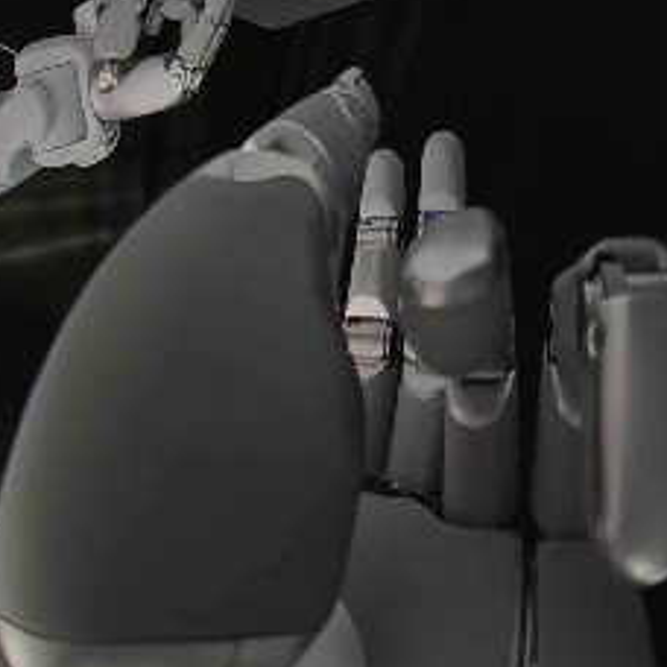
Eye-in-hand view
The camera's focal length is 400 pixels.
1. depth from camera for the surface at column 112, row 179
Use cm.
About 109.2 cm.
2. Estimate the real-world distance between the surface at column 247, row 112 and the surface at column 4, row 384. Use cm.
About 119.1 cm.
3. Compare the depth of the surface at column 98, row 176 and the surface at column 247, row 112. Which is farther?
The surface at column 247, row 112.
4. Checking: how far is the surface at column 141, row 147 from my camera right now, in cm?
About 109.7 cm.
